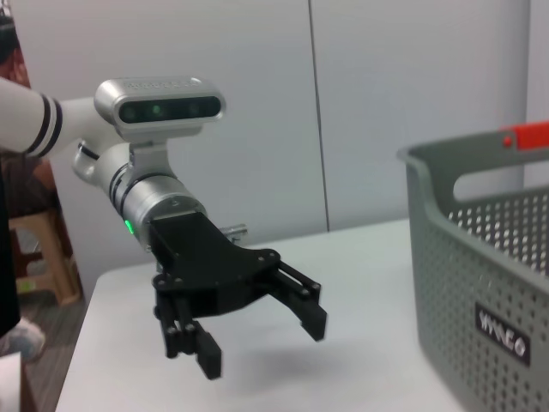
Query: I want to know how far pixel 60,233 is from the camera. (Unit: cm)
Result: roughly 225.6 cm
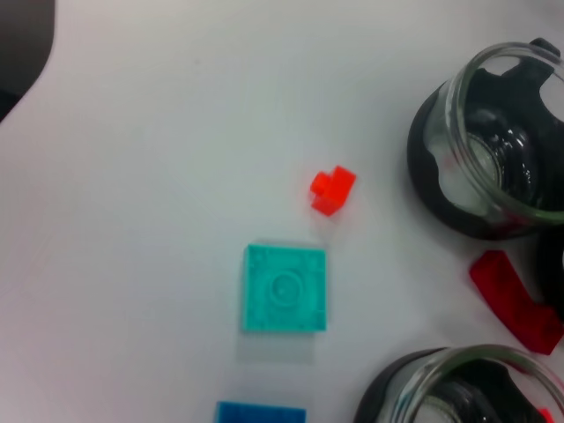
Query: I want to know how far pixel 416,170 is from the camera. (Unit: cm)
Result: roughly 22.6 cm
